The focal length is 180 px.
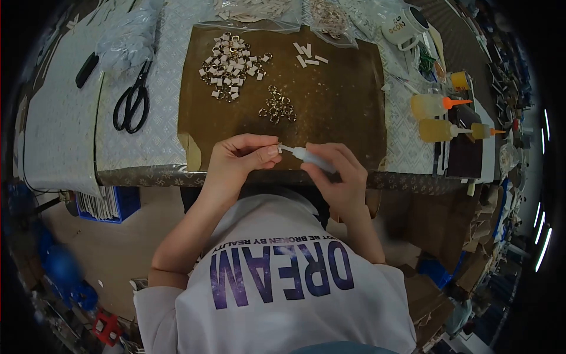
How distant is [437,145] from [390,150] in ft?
0.84

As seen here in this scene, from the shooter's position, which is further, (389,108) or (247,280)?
(389,108)

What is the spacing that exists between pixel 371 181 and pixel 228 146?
32.9 centimetres

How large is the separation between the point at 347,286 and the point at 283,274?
0.277 ft

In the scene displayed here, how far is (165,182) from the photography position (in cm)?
32.9

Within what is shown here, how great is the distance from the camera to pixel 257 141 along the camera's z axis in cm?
24.7

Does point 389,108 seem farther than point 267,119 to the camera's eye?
Yes

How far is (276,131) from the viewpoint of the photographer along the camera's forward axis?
1.073 feet

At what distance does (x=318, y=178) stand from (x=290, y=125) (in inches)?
5.19

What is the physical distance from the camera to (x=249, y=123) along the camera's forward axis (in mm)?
319

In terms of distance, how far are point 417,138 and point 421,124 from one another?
47mm

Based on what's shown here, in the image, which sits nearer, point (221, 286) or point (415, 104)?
point (221, 286)

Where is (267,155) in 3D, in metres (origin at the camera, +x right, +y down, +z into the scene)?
(-0.015, -0.037, 0.245)

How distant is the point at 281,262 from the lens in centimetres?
19.8

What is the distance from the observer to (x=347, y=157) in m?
0.23

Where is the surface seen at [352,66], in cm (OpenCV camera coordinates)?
(16.9, -26.5, 32.7)

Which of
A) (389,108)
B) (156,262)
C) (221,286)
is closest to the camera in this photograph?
(221,286)

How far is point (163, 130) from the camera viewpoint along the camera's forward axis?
300mm

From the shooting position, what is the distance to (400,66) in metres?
0.35

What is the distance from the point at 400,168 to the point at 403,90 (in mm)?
224

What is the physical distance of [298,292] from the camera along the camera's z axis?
0.585 feet

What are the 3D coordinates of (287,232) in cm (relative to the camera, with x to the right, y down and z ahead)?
(1.2, 6.6, 23.6)

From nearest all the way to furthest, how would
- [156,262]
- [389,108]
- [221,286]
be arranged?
[221,286] → [156,262] → [389,108]
